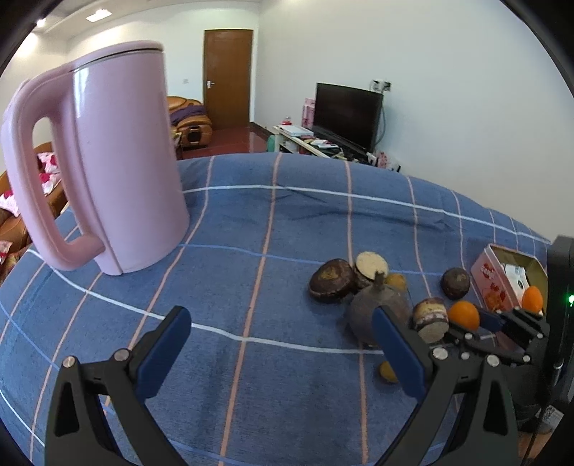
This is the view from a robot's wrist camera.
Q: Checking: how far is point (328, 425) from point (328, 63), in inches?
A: Straight line: 93.5in.
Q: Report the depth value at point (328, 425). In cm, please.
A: The camera is 10.4cm from point (328, 425).
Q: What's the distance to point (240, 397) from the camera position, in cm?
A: Maybe 11.7cm.
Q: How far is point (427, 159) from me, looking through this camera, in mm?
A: Approximately 1054mm.
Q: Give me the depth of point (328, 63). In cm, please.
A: Roughly 153.1cm.
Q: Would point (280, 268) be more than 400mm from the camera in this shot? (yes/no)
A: No.
